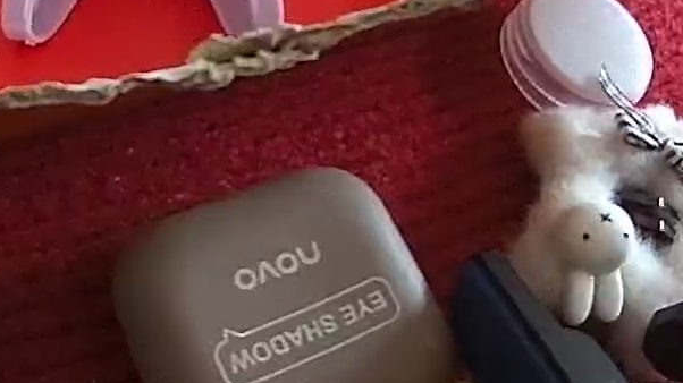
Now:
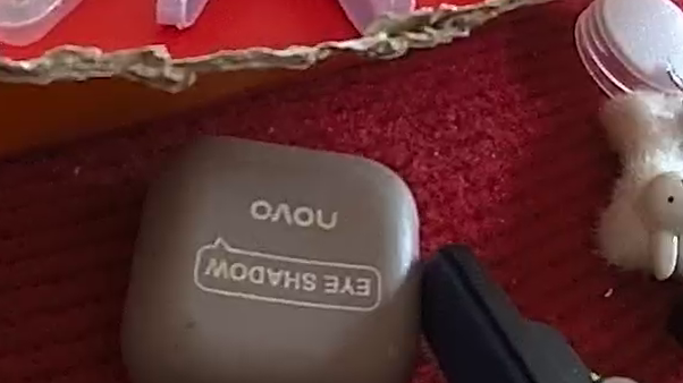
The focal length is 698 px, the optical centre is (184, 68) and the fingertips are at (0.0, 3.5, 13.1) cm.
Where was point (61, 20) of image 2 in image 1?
out of view
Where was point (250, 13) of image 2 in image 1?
[123, 21]
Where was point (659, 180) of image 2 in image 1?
[574, 213]
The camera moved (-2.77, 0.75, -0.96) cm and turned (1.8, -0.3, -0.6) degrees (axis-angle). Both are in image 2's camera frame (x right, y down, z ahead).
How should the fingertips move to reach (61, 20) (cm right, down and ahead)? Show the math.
In image 1: out of view, so can't triangulate
Estimated depth ≈ 14.5 cm
Right of the camera = (x - centre x) · depth / focal length = (61 - 184) · 14.5 / 698 = -2.6 cm
Down from the camera = (y - centre y) · depth / focal length = (20 - 68) · 14.5 / 698 = -1.0 cm
From the fingertips = (right, down, depth) - fingertips = (-2.6, -1.0, 14.5) - (0.0, 3.5, 13.1) = (-2.6, -4.5, 1.4) cm
Is that point where the fingertips would close? no
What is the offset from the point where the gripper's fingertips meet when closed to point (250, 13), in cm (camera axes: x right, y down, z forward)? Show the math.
In image 1: (123, 21)
Lens distortion: small
Corrected for the turn = (123, 21) rotated by (-1.8, 0.3, 0.6) degrees = (127, 42)
Parallax in x = 127 - 250 = -123 px
Pixels from centre = 127 - 184 = -57 px
Depth = (focal length · move right - pixels from centre · move ahead) / parallax = (698 · (-2.77) - (-57) · (-0.96)) / (-123) = (-1933.46 - 54.72) / (-123) = -1988.18 / (-123) = 16.2 cm
Right of the camera = (x - centre x) · depth / focal length = (250 - 184) · 16.2 / 698 = 1.5 cm
Down from the camera = (y - centre y) · depth / focal length = (13 - 68) · 16.2 / 698 = -1.3 cm
From the fingertips = (right, down, depth) - fingertips = (1.5, -1.3, 16.2) - (0.0, 3.5, 13.1) = (1.5, -4.8, 3.1) cm
Is that point where the fingertips would close? no
